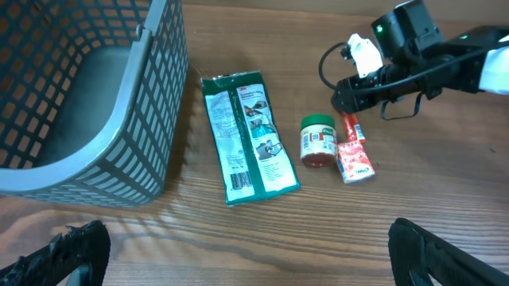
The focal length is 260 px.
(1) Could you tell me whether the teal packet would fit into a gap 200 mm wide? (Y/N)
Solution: Y
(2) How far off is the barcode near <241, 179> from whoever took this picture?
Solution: About 473 mm
